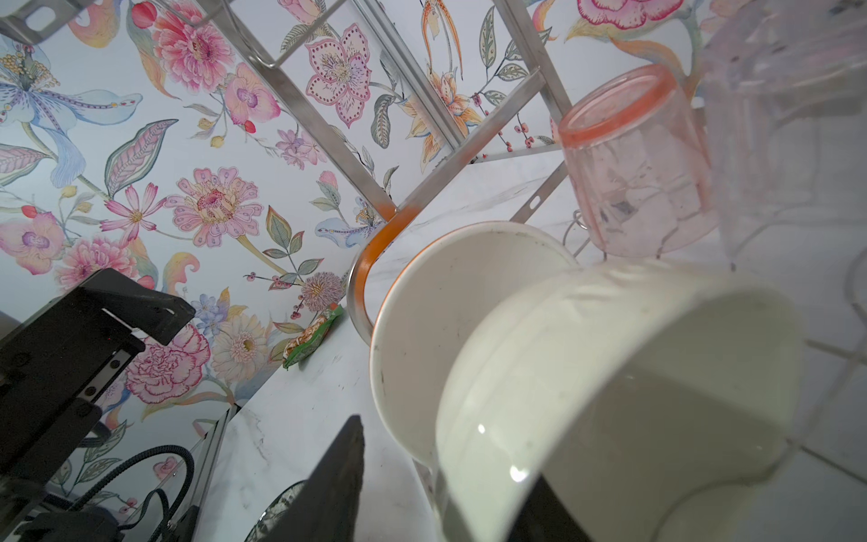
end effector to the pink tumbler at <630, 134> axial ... 9.9 cm
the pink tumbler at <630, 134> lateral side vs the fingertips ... right
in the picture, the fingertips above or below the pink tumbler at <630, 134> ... below
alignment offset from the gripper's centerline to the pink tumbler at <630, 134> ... 10.7 cm right, 7.0 cm up
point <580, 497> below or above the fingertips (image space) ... below
